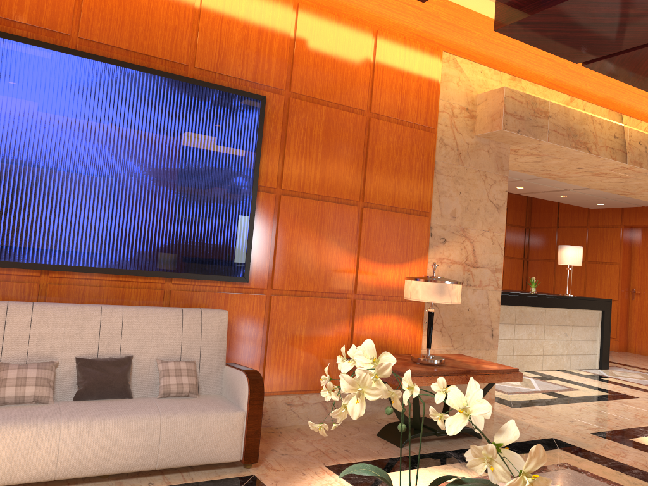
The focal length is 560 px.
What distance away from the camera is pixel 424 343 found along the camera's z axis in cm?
525

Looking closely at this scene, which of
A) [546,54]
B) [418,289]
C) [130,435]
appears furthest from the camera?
[546,54]

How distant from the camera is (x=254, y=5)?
4.40 metres

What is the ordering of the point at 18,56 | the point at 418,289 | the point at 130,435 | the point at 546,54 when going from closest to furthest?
the point at 130,435 → the point at 18,56 → the point at 418,289 → the point at 546,54

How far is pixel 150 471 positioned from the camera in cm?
335

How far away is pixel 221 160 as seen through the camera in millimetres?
4184

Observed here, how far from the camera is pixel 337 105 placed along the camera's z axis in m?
4.80

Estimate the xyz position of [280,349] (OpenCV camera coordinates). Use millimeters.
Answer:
(-344, 1025, 4453)

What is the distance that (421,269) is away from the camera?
5.20 meters

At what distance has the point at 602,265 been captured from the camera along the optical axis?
12.3 meters

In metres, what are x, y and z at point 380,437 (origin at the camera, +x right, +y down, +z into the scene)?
(0.45, 1.71, 4.41)

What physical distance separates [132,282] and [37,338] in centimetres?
74

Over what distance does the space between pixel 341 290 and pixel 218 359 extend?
51.0 inches

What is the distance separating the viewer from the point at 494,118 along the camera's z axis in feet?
17.9

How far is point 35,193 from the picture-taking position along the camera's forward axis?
3553 mm

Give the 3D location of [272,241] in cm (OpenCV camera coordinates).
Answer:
(-41, 17, 446)

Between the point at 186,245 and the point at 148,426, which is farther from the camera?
the point at 186,245

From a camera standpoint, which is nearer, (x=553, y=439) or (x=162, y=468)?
(x=162, y=468)

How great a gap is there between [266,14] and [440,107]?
1935mm

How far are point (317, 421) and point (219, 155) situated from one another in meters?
2.32

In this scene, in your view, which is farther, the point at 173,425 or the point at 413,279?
the point at 413,279

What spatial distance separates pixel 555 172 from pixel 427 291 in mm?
3764

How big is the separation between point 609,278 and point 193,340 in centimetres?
1091
